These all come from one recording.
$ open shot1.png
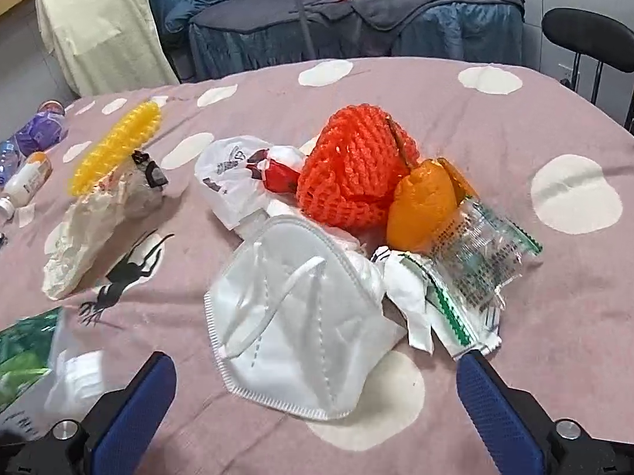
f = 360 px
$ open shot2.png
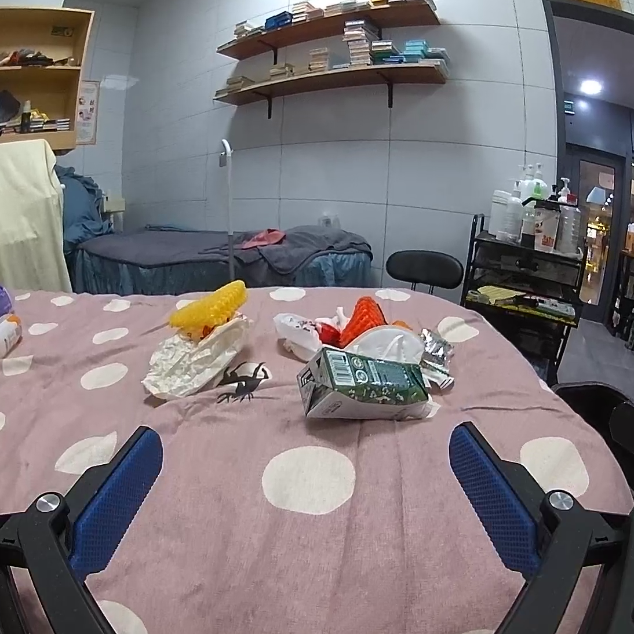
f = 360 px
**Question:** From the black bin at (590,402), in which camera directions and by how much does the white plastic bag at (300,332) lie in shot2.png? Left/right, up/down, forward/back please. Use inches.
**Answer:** 19.5 left, then 4.9 up, then 1.0 back

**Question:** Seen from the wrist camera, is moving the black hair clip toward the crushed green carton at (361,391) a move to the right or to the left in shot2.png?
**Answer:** right

